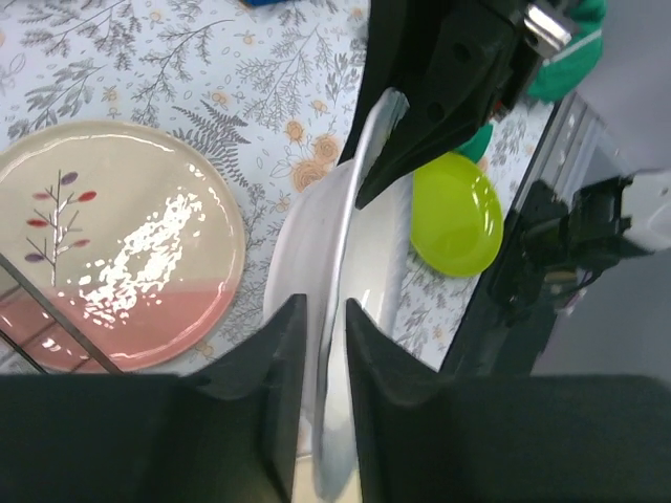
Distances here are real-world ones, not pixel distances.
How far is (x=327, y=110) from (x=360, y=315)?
37.9cm

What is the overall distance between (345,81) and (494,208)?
9.34 inches

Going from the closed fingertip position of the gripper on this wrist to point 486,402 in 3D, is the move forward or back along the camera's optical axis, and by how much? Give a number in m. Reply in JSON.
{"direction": "back", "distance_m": 0.117}

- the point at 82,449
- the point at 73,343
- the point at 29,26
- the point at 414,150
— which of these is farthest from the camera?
the point at 29,26

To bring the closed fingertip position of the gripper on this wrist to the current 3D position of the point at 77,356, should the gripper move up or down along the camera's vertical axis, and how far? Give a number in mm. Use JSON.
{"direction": "down", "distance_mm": 58}

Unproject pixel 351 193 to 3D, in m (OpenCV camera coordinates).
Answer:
(0.009, -0.022, 0.149)

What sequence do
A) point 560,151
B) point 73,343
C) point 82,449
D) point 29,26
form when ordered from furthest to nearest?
point 560,151, point 29,26, point 73,343, point 82,449

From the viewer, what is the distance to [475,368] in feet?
1.56

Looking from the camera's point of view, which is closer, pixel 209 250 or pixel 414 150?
pixel 414 150

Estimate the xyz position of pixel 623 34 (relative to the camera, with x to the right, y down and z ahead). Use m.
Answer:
(0.401, -0.300, 0.550)

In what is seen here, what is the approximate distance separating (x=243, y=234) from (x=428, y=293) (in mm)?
220

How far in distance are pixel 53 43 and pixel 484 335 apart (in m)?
0.53

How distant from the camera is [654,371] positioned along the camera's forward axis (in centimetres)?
61.5

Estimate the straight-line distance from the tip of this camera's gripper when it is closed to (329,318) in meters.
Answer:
0.03

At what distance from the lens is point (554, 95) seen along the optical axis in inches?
22.11

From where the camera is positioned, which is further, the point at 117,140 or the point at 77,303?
the point at 117,140

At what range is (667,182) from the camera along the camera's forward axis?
37.6 cm

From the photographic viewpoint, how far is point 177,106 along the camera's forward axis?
15.16 inches

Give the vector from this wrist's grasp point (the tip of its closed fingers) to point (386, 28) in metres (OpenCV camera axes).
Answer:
(0.026, -0.111, 0.019)

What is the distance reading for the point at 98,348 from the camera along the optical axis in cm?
31.1

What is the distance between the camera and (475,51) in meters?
0.14

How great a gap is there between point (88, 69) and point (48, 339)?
23.3 centimetres

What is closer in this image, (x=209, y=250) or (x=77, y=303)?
(x=77, y=303)

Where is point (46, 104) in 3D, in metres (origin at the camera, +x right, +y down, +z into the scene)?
(-0.235, -0.126, 0.340)

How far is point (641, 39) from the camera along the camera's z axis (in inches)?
21.51

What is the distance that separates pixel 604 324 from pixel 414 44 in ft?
1.90

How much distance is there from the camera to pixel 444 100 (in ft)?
0.56
